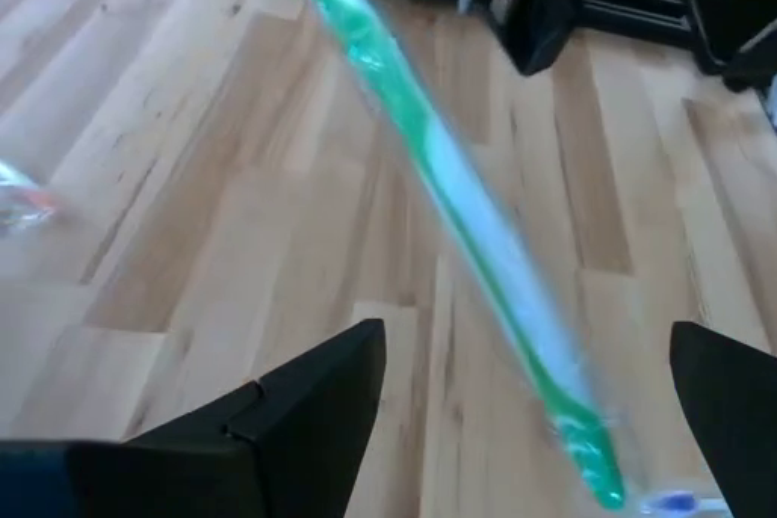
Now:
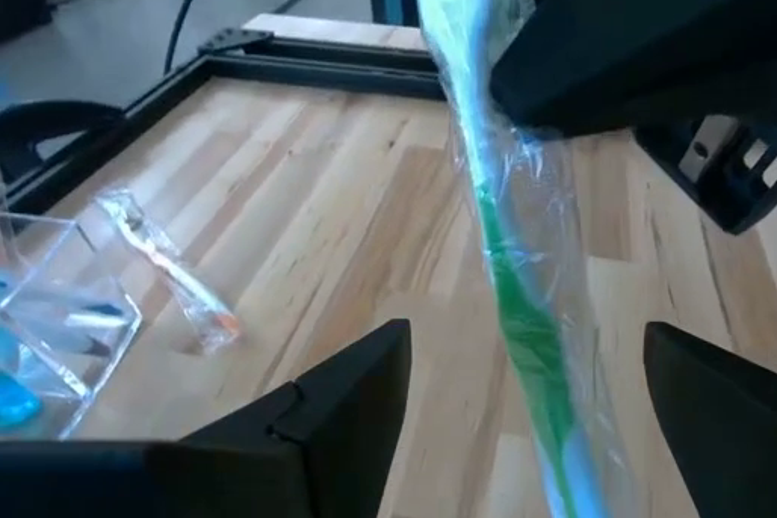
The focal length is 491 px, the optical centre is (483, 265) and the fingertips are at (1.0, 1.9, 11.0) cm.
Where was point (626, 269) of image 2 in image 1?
[484, 151]
